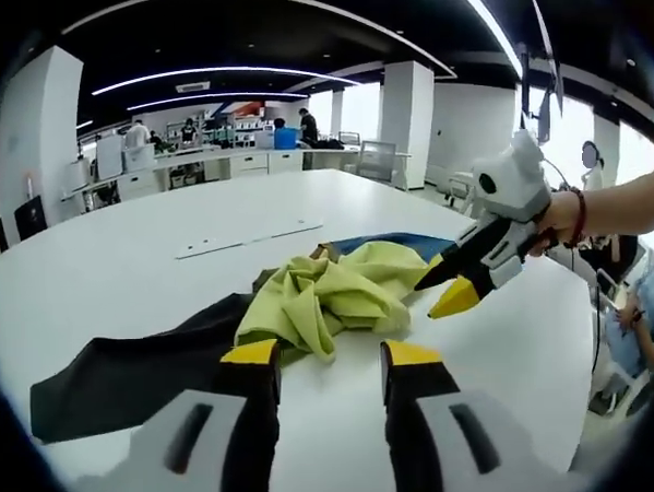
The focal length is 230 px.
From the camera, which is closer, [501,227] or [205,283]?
[501,227]

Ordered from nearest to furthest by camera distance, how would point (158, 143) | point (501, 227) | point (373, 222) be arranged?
point (501, 227), point (373, 222), point (158, 143)

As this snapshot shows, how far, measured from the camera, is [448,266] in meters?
0.23

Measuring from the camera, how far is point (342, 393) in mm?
166

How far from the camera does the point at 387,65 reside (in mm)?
3556

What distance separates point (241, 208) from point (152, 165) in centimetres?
188.9

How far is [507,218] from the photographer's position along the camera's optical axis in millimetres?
186

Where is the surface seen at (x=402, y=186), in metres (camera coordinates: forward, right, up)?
(3.796, 1.315, 1.041)

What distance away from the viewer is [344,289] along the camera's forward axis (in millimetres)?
221

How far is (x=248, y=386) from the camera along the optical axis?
68 mm

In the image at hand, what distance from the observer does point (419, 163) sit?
411.5cm

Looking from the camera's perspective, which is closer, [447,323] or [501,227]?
[501,227]

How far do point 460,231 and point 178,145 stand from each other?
5.78 metres

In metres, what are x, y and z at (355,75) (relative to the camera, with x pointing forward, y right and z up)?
(4.915, 0.751, 4.533)

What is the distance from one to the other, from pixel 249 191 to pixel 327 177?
362 millimetres

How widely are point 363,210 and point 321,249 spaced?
9.68 inches

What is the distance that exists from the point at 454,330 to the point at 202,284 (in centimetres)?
32.9

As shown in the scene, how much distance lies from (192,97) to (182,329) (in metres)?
6.99

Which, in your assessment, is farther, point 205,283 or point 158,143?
point 158,143

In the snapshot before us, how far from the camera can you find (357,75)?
4881mm

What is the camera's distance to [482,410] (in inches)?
1.80

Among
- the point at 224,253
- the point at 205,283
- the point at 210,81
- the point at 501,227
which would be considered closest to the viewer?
the point at 501,227

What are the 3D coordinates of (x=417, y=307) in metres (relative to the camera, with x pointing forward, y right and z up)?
(0.264, 0.113, -0.077)
